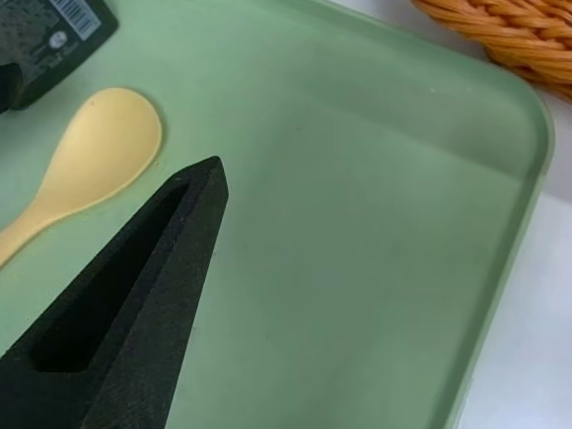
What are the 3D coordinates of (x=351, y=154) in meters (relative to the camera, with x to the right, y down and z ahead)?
(0.030, -0.026, 0.281)

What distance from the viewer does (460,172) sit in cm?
27.1

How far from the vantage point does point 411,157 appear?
27.6cm

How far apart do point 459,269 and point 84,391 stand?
8.11 inches

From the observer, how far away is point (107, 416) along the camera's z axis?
0.08 meters

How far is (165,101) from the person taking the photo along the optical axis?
30.1 centimetres

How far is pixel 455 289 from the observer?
0.843 ft

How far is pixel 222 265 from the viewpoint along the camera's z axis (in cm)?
27.5

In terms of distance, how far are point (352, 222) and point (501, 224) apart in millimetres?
63

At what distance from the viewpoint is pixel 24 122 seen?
30.7 cm

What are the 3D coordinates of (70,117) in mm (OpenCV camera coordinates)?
(-92, -43, 304)

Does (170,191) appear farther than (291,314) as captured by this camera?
No

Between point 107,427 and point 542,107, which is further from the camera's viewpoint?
point 542,107

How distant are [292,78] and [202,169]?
0.622ft

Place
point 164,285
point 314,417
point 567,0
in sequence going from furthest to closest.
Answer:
1. point 567,0
2. point 314,417
3. point 164,285

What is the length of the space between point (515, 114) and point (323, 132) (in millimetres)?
86

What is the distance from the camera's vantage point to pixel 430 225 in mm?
266

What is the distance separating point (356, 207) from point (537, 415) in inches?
4.42

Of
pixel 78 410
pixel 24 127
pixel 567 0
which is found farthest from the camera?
pixel 24 127

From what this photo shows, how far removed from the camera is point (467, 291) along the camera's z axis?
0.26 meters

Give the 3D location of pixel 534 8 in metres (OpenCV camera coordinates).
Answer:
(0.114, -0.095, 0.278)

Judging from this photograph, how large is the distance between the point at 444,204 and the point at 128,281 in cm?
19.5

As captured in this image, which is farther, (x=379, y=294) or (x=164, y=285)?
(x=379, y=294)
